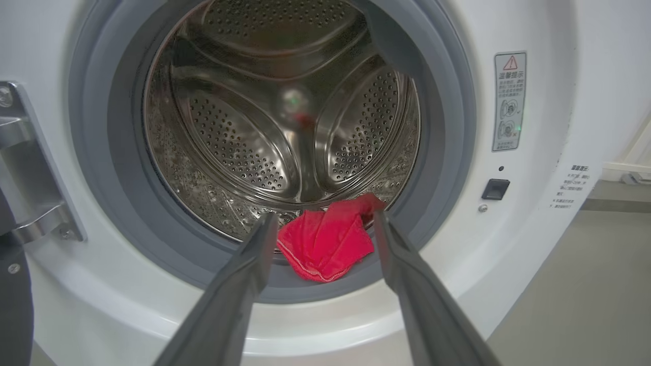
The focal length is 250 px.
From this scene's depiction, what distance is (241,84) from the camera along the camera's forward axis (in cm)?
47.5

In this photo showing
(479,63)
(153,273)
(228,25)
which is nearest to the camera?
(479,63)

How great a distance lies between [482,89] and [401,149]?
1.212 ft

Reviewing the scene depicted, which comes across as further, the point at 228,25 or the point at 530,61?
the point at 228,25

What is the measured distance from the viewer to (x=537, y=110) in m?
0.201

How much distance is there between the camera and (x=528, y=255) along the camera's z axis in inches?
10.29

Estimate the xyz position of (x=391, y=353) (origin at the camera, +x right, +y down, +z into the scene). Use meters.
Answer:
(0.088, 0.236, 0.327)

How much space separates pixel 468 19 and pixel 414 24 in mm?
40

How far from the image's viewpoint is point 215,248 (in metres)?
0.303

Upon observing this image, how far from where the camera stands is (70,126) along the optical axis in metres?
0.176

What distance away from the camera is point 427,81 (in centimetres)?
19.6

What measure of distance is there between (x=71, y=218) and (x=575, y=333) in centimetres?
99.3

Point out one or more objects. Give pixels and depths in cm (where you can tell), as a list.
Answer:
- metal door hinge (31, 168)
- steel drum (285, 127): 54.8 cm

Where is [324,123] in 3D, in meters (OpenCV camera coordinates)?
(-0.001, -0.115, 0.534)

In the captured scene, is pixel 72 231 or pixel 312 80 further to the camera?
pixel 312 80

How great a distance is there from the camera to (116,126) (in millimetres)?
192

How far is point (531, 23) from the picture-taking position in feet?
0.553

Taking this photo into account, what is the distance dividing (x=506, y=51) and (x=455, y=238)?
18.1 centimetres
